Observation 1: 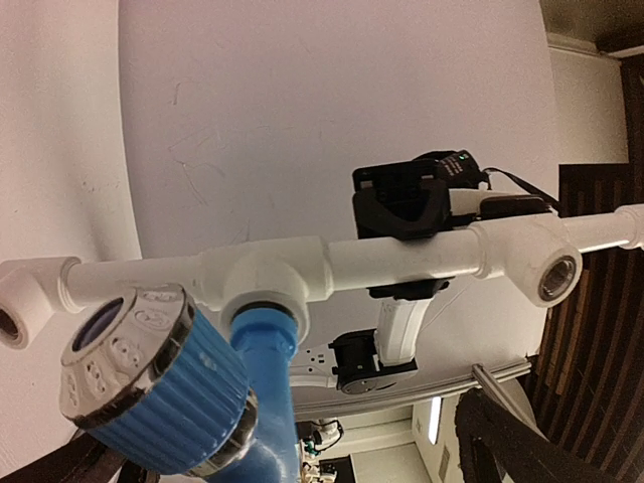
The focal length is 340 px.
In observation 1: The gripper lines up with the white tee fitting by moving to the left.
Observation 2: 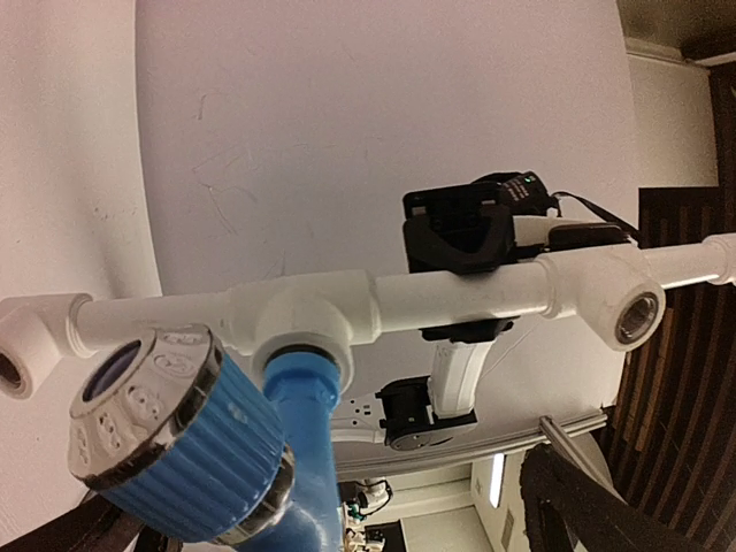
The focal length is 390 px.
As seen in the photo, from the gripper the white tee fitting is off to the left.
